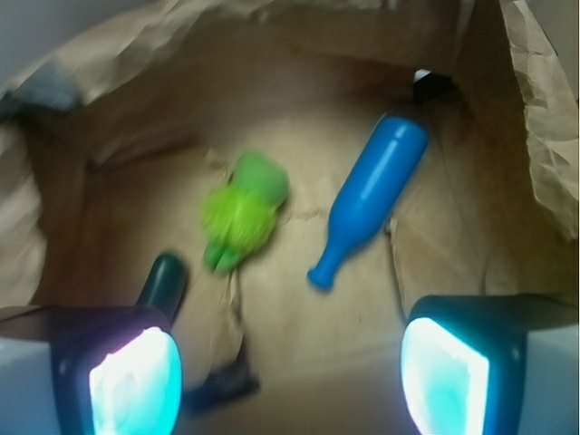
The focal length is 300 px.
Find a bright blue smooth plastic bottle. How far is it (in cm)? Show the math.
Position in the image: (370, 199)
Opposite edges: (317, 288), (411, 120)
Size in the image = √((411 - 317)² + (288 - 120)²) = 193 px
Real size ≈ 11.5 cm
Distance = focal length · real size / size in the image = 300 · 11.5 / 193 = 17.9 cm
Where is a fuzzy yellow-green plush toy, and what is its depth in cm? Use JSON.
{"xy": [240, 214], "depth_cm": 17.2}
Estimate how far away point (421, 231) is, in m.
0.199
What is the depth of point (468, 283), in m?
0.188
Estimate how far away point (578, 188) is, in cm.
9.6
